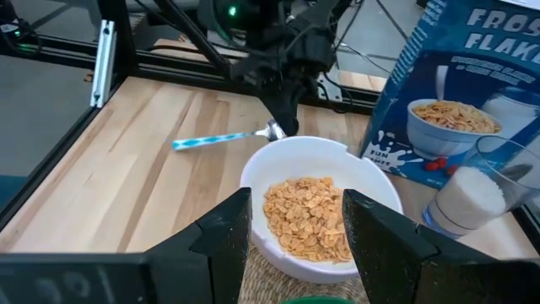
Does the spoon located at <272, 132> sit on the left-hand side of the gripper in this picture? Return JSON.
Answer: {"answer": true}
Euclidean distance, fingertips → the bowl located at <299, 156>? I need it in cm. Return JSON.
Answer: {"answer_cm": 27.0}
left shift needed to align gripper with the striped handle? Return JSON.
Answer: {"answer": true}
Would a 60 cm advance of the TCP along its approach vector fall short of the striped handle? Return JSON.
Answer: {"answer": false}
